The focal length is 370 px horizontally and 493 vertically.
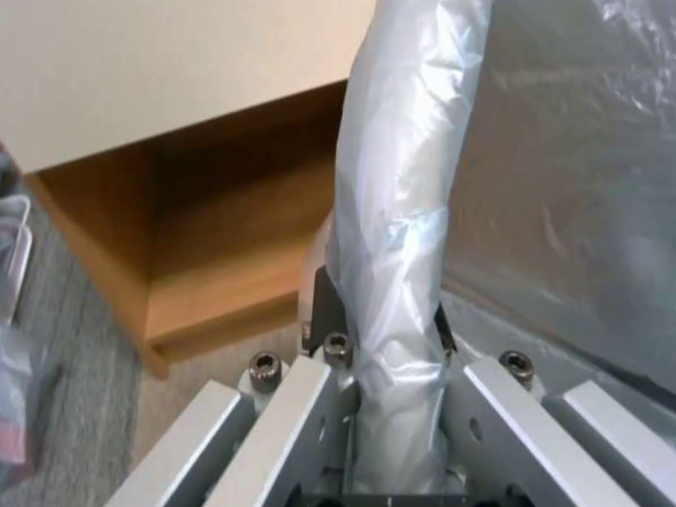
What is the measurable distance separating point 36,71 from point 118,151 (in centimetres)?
24.2

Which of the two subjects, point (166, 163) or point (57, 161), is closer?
point (57, 161)

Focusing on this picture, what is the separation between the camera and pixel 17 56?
23.3cm

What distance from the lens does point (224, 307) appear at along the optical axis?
1.546 ft

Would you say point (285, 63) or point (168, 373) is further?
point (168, 373)

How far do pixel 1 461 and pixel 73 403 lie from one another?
3.20 inches

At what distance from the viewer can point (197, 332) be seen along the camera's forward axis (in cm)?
48.9

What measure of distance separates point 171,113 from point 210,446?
0.25 metres

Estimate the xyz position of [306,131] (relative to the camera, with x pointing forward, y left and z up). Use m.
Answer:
(0.650, 0.056, 0.163)

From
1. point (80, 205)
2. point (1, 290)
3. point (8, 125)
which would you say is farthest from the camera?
point (1, 290)

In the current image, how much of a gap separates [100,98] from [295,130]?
41.5 cm

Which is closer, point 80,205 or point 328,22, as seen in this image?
point 328,22

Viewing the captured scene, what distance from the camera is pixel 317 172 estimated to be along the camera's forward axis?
0.59 meters

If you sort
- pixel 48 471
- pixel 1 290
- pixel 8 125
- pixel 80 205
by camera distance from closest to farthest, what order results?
pixel 8 125, pixel 80 205, pixel 48 471, pixel 1 290

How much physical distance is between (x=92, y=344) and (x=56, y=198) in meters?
0.29

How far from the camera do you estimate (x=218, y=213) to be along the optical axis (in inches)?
22.11

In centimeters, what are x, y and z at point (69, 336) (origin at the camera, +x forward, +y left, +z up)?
(55.1, 40.8, -9.5)

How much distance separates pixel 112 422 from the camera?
47.9 cm

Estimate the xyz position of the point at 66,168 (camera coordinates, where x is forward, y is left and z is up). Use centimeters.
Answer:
(34.3, 25.7, 6.0)

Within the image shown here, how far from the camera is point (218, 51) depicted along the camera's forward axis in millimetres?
264

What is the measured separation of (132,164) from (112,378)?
22.6cm

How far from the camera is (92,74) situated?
250 millimetres

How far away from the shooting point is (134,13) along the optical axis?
0.24 metres
